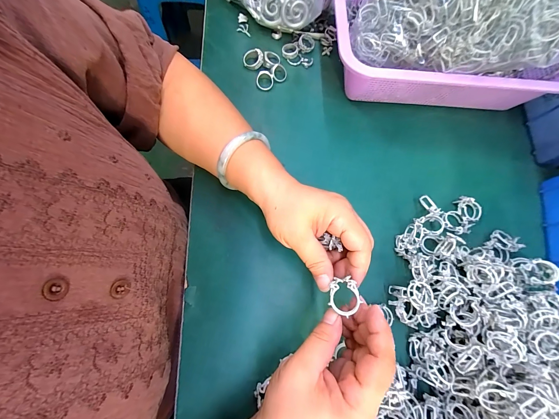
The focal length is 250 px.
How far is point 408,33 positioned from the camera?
291 mm

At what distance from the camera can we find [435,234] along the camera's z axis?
0.978 ft

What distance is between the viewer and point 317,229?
224 millimetres

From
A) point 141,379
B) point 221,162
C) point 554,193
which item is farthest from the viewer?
point 554,193

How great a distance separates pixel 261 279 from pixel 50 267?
18.4 cm

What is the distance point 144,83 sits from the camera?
22.9 cm

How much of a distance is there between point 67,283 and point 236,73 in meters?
0.316

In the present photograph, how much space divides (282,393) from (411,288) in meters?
0.167

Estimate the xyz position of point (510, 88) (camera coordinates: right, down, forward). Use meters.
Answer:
(0.263, -0.137, 0.290)

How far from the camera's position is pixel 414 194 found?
13.19 inches

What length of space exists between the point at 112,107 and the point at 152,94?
0.120 ft

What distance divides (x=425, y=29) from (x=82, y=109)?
0.337m

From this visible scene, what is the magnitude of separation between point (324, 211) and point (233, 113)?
147mm

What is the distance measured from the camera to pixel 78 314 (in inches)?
6.21

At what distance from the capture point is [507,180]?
1.164 feet

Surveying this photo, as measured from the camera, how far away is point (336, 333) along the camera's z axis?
7.86 inches

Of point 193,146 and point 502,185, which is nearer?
point 193,146

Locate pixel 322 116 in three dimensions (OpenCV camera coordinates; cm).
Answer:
(5.8, -12.7, 34.8)

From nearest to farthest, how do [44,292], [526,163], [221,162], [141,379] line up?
[44,292] → [141,379] → [221,162] → [526,163]

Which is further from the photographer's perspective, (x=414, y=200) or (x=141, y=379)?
(x=414, y=200)

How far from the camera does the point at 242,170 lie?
245 millimetres

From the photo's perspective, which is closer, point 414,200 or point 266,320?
point 266,320

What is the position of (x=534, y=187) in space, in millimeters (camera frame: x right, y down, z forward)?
(348, -29, 348)
